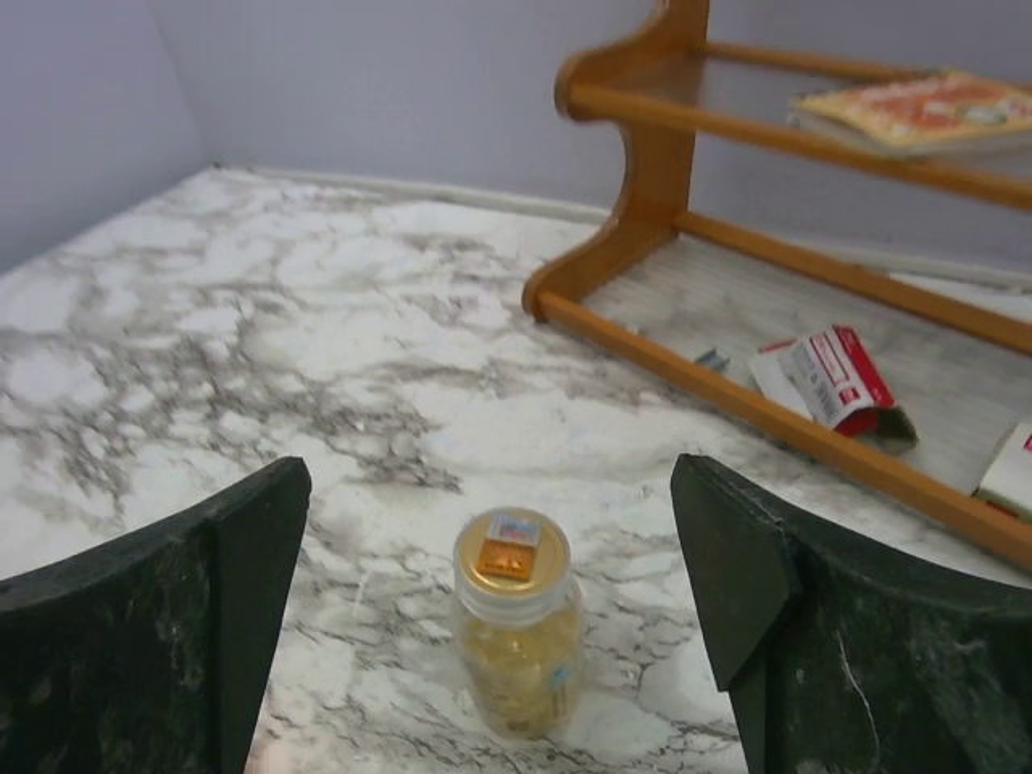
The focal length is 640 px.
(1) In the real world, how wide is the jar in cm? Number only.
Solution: 4.7
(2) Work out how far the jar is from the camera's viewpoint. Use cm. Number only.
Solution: 20.5
